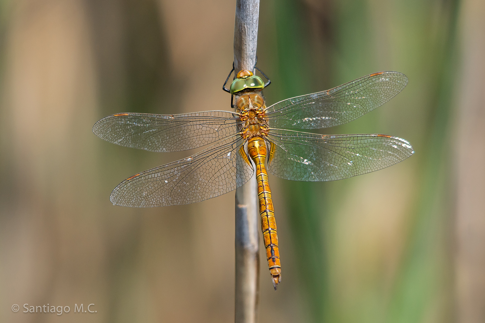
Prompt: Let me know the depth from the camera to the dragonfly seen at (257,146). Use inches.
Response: approx. 4.7 inches

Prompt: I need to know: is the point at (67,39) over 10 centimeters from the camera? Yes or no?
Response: yes

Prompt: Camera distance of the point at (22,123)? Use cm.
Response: approx. 13.4 centimeters

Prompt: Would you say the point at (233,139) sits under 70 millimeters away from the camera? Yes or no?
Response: no

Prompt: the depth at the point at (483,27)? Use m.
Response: approx. 0.129 meters

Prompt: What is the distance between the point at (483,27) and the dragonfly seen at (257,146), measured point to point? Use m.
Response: approx. 0.085 meters

